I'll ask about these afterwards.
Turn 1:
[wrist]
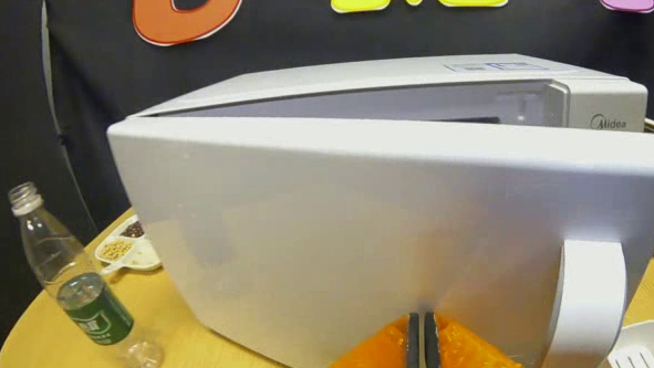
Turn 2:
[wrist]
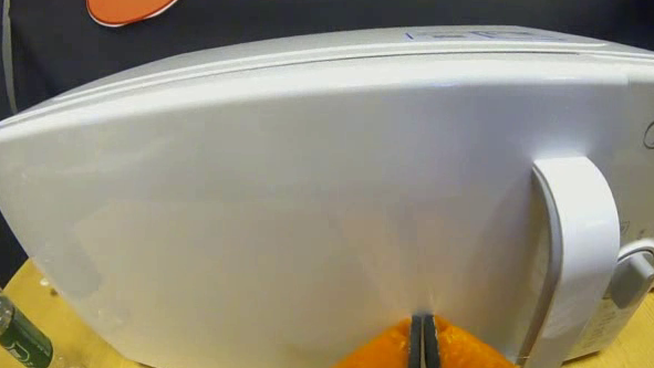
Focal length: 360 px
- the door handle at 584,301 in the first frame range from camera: 8 centimeters
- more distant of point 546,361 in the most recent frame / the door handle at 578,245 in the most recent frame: point 546,361 in the most recent frame
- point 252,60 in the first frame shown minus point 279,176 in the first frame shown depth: 49 centimeters
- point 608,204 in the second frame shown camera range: 8 centimeters
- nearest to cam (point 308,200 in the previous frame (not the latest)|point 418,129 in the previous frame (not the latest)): point 418,129 in the previous frame (not the latest)
